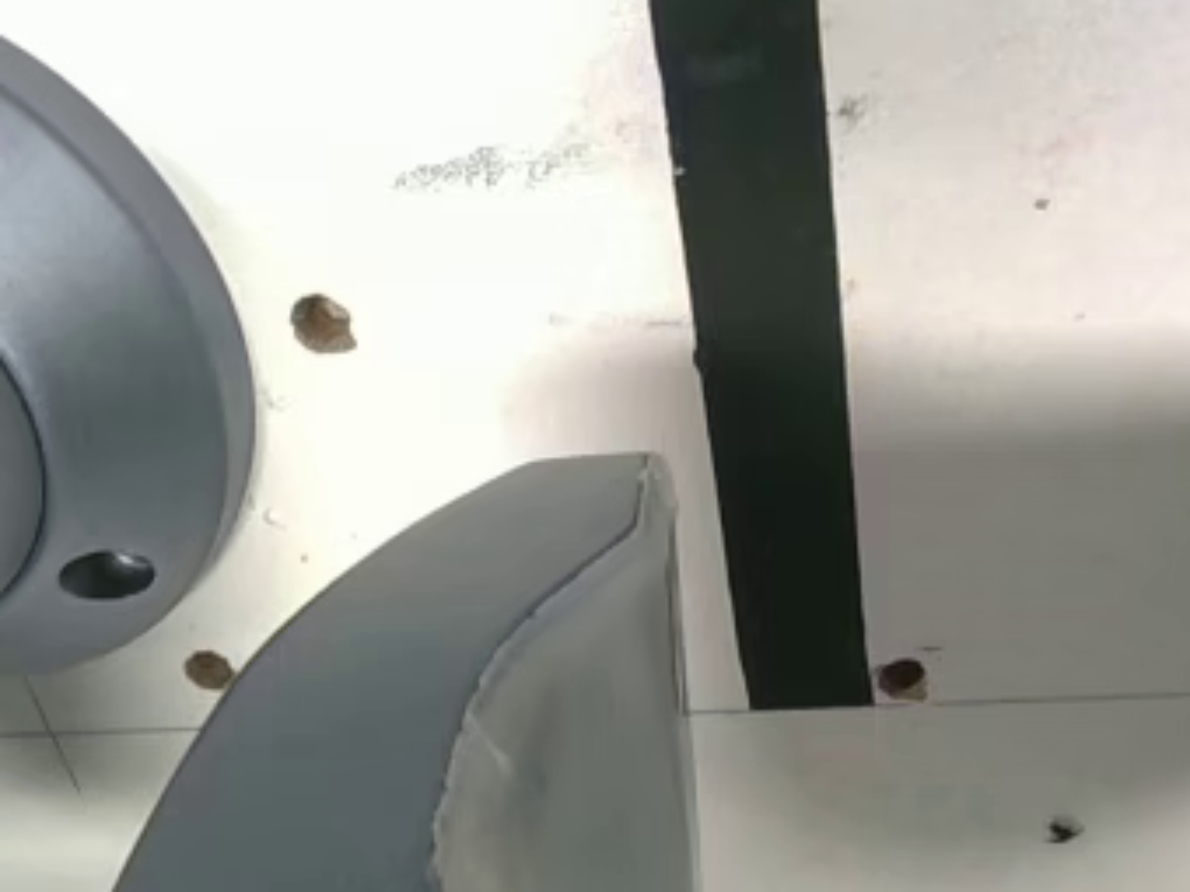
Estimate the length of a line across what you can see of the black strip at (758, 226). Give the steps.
Real size ≈ 1.9 cm
Edge pixels: (684, 235), (833, 217)
Size in pixels = sqrt((833 - 684)^2 + (235 - 217)^2) = 150 px
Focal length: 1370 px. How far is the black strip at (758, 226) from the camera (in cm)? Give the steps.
Depth = focal length * real size / size in pixels = 1370 * 1.9 / 150 = 17.4 cm
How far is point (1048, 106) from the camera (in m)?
0.17
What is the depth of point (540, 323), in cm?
18.8
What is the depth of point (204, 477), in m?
0.20
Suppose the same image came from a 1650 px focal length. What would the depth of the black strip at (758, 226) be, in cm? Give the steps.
Depth = focal length * real size / size in pixels = 1650 * 1.9 / 150 = 20.9 cm
